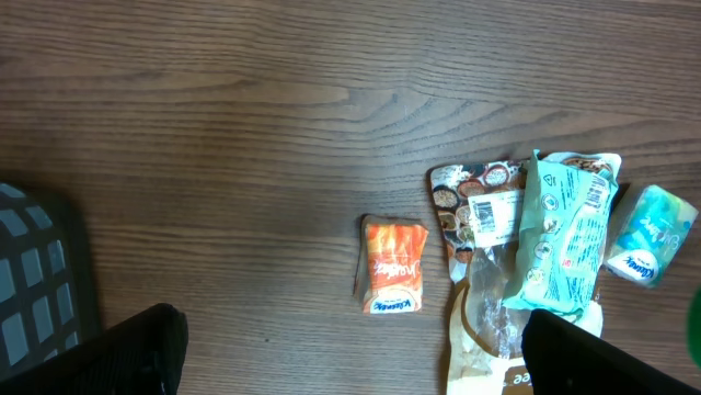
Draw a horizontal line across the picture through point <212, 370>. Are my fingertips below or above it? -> above
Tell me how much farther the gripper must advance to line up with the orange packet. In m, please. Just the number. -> 0.146
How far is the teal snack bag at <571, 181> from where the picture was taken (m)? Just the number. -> 0.263
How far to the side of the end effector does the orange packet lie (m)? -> right: 0.029
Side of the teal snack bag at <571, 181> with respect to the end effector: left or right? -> right
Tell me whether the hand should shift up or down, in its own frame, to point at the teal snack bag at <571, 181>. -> down
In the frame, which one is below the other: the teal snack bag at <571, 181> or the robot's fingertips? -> the robot's fingertips
